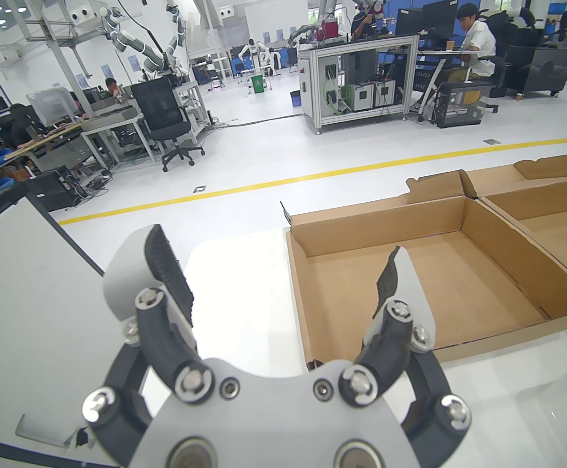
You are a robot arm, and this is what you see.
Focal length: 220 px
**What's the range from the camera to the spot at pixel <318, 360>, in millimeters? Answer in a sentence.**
In camera coordinates, the spot at pixel <318, 360> has a depth of 216 mm.

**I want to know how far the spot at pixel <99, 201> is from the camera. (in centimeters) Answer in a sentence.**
The camera sees the spot at pixel <99, 201> at a depth of 248.1 cm.

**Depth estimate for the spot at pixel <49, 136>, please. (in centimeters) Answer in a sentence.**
The spot at pixel <49, 136> appears at a camera distance of 261.5 cm.

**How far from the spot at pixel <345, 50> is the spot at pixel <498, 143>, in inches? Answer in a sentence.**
The estimated distance from the spot at pixel <345, 50> to the spot at pixel <498, 143> is 73.0 in.

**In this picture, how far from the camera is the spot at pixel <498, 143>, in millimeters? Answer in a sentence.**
The camera sees the spot at pixel <498, 143> at a depth of 2081 mm.

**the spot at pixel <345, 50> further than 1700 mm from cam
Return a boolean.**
true

